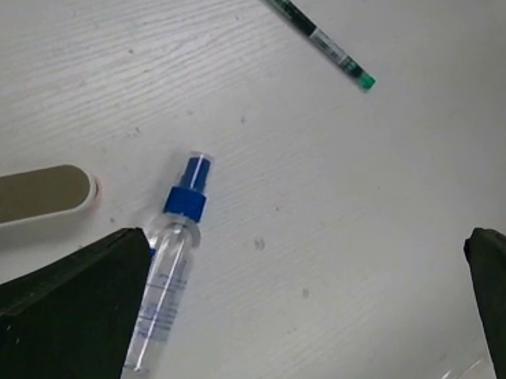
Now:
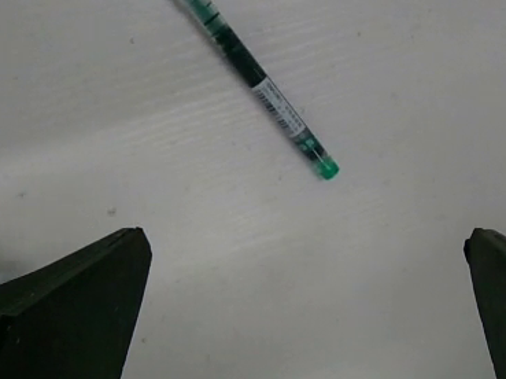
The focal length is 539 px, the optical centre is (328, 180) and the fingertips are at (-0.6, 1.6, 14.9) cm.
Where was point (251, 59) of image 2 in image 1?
[305, 18]
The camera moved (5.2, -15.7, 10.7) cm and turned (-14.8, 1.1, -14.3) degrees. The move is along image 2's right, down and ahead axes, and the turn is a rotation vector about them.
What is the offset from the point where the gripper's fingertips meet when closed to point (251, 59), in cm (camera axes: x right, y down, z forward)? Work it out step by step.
Same point in image 1: (305, 18)
Lens distortion: small
Corrected for the turn = (305, 18) rotated by (14.8, -1.1, 14.3) degrees = (356, -151)
Shift in y = -151 − 59 = -210 px
Pixels from centre = -151 − 180 = -331 px
Depth = (focal length × move down − pixels from centre × move ahead) ÷ shift = (539 × (-15.7) − (-331) × 10.7) ÷ (-210) = (-8462.3 − (-3541.7)) ÷ (-210) = -4920.6 ÷ (-210) = 23.4 cm
Right of the camera = (x − centre x) × depth ÷ focal length = (251 − 328) × 23.4 ÷ 539 = -3.3 cm
Down from the camera = (y − centre y) × depth ÷ focal length = (59 − 180) × 23.4 ÷ 539 = -5.3 cm
From the fingertips = (right, down, depth) − fingertips = (-3.3, -5.3, 23.4) − (-0.6, 1.6, 14.9) = (-2.7, -6.9, 8.5) cm
Is that point where the fingertips would close? no
